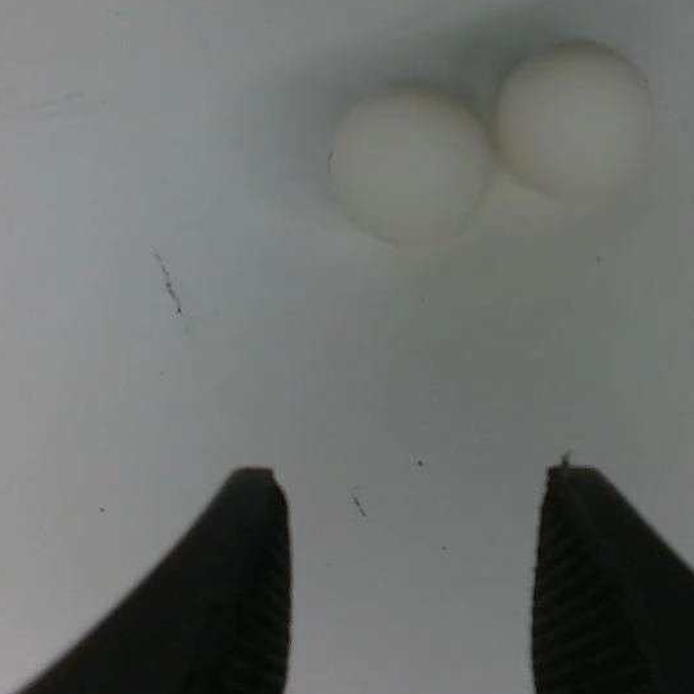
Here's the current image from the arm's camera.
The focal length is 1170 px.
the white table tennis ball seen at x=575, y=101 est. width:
40 mm
